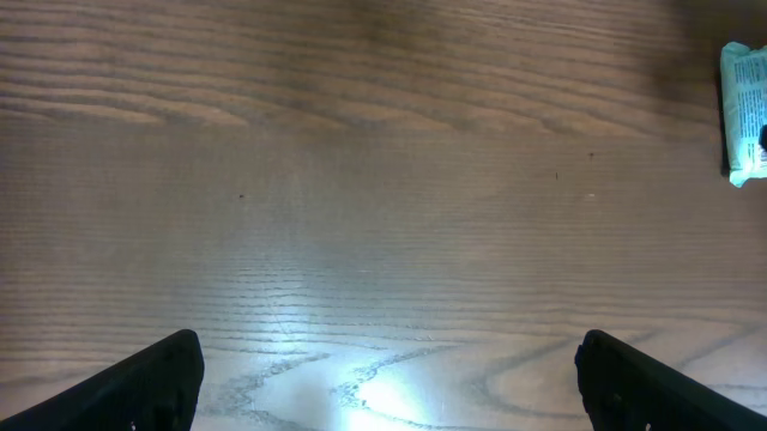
gripper tip distance to the wipes packet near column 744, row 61	43.7 cm
